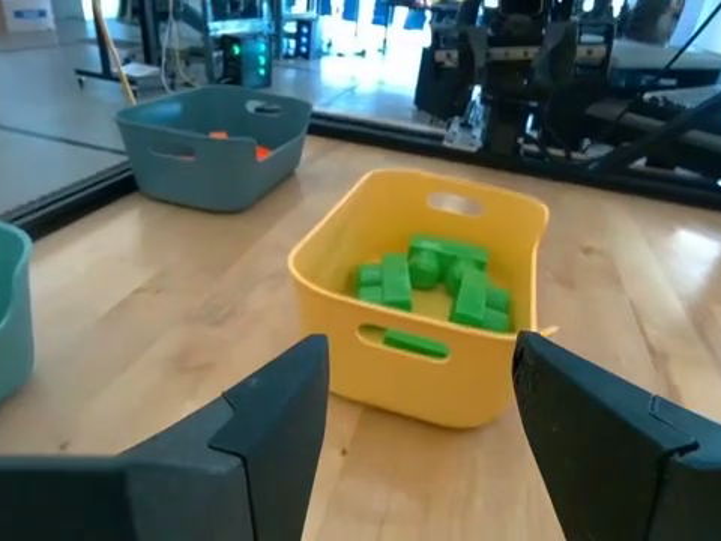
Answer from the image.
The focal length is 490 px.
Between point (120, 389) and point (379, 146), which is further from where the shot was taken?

Point (379, 146) is the farther one.

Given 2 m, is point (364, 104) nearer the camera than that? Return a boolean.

False

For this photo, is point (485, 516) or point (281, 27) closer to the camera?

Looks like point (485, 516).

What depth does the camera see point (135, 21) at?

4.38 m from the camera.

